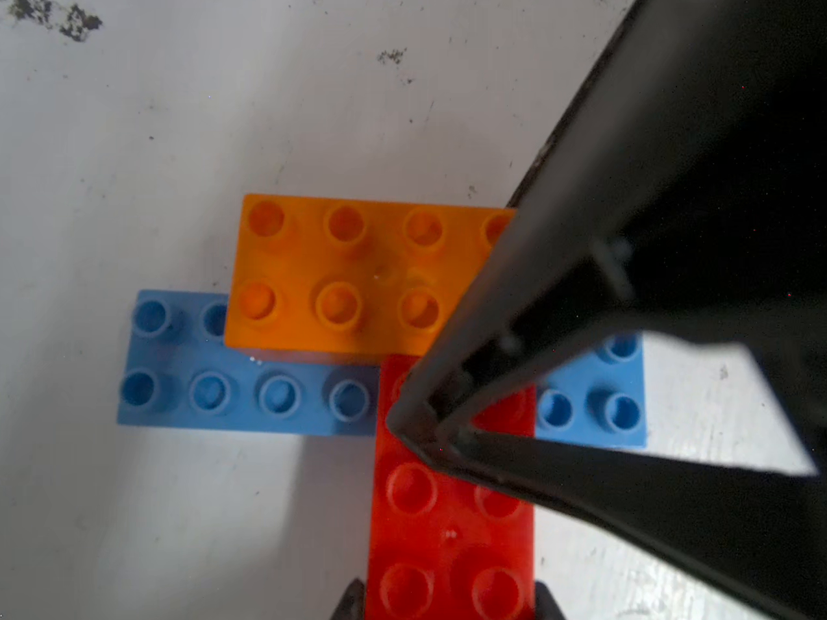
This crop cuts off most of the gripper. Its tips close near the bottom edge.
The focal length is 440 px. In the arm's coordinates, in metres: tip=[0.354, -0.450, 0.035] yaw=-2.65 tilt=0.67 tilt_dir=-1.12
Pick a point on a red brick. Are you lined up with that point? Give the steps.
Red brick: at (453, 525)
Going straight down, the gripper lands at: (445, 594)
Offset right in the image ~ 0.000 m
Offset up in the image ~ 0.016 m
Image right, in the arm's axes = (cos(yaw), sin(yaw)) = (cos(-2.65), sin(-2.65)) = (-0.882, -0.472)
Image up, in the arm's axes = (-sin(yaw), cos(yaw)) = (0.472, -0.882)
Move = offset right * image right + offset up * image up = 0.000 * (-0.882, -0.472) + 0.016 * (0.472, -0.882) = (0.008, -0.014) m
New position = tip + move = (0.354, -0.450) + (0.008, -0.014) = (0.362, -0.464) m
Length of the move = sqrt(0.008**2 + (-0.014)**2) = 0.016 m
Lined up (within 0.02 m)? 0.016 < 0.02, so yes
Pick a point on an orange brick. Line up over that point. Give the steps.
Orange brick: at (345, 271)
Going straight down, the gripper lands at: (445, 594)
Offset right in the image ~ -0.021 m
Offset up in the image ~ 0.064 m
Image right, in the arm's axes = (cos(yaw), sin(yaw)) = (cos(-2.65), sin(-2.65)) = (-0.882, -0.472)
Image up, in the arm's axes = (-sin(yaw), cos(yaw)) = (0.472, -0.882)
Move = offset right * image right + offset up * image up = -0.021 * (-0.882, -0.472) + 0.064 * (0.472, -0.882) = (0.049, -0.047) m
New position = tip + move = (0.354, -0.450) + (0.049, -0.047) = (0.403, -0.497) m
Length of the move = sqrt(0.049**2 + (-0.047)**2) = 0.068 m
Lined up before moving (within 0.02 m)? 0.068 >= 0.02, so no
